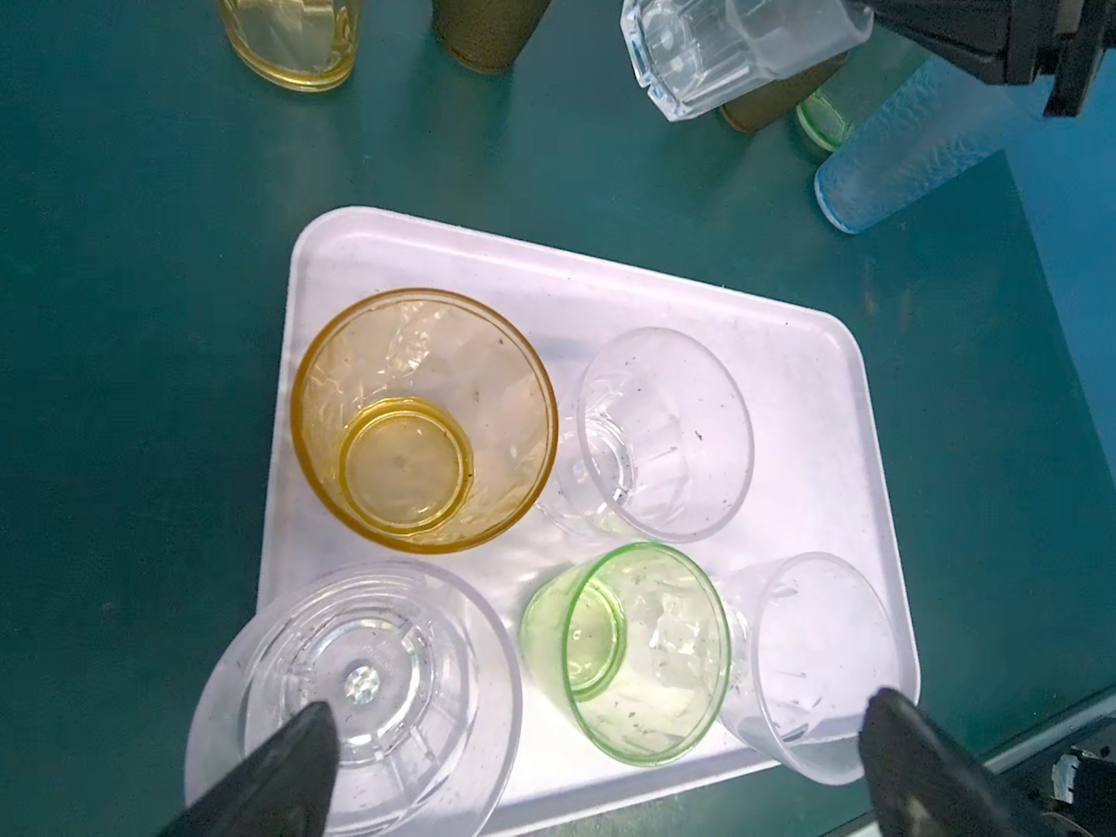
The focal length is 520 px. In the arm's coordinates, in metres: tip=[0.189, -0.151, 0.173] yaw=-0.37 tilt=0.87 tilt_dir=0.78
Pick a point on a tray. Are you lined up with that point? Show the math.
Tray: at (574, 300)
Spot straight below the gripper: (434, 649)
Error right in the image ≈ 0.061 m
Error up in the image ≈ 0.169 m
Image right, in the arm's axes = (cos(yaw), sin(yaw)) = (cos(-0.37), sin(-0.37)) = (0.932, -0.362)
Image up, in the arm's axes = (-sin(yaw), cos(yaw)) = (0.362, 0.932)
Move = error right × image right + error up × image up = 0.061 × (0.932, -0.362) + 0.169 × (0.362, 0.932) = (0.118, 0.135) m
Goal = tip + move = (0.189, -0.151) + (0.118, 0.135) = (0.307, -0.016) m
Distance to move = √(0.118² + 0.135²) = 0.179 m
Lined up (within 0.02 m)? 0.179 ≥ 0.02, so no
